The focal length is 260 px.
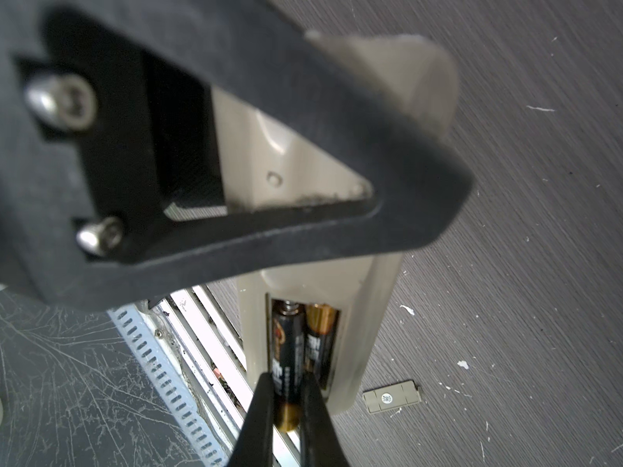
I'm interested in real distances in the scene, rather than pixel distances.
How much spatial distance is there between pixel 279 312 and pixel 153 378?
33.9 centimetres

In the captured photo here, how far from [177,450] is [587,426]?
0.449m

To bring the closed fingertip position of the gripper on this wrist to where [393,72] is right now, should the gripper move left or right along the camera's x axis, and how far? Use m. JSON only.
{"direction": "right", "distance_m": 0.024}

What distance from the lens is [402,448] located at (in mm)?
297

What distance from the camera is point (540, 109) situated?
264 mm

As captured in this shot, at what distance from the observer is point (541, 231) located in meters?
0.272

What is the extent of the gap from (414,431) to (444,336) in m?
0.105

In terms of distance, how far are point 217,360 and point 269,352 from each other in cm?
26.1

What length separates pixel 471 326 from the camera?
28.3cm

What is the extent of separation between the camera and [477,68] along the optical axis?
26.5 cm

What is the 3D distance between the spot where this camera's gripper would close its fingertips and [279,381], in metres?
0.012

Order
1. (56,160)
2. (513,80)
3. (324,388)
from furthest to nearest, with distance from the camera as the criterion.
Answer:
1. (513,80)
2. (324,388)
3. (56,160)

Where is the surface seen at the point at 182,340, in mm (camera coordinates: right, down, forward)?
(-161, 124, 308)

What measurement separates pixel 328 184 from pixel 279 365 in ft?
0.194

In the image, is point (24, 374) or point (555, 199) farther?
point (24, 374)

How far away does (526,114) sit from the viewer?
0.265 meters

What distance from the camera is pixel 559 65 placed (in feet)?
0.855

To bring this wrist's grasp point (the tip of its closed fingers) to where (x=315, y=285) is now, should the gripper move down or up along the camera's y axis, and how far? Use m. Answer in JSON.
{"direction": "up", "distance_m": 0.038}

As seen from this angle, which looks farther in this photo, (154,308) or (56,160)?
(154,308)

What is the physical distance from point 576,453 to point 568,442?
0.012 metres

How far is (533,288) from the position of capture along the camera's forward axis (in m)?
0.276

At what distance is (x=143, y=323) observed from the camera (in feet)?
1.013

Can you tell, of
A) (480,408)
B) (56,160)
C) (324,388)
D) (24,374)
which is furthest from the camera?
(24,374)

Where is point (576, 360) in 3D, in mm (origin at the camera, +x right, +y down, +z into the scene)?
(252, 115, 278)

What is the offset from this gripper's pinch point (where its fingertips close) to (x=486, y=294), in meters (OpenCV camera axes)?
(0.183, 0.005, 0.186)

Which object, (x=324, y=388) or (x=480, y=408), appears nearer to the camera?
(x=324, y=388)

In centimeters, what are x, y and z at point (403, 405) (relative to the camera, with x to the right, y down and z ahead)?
(9.8, 17.5, 29.2)
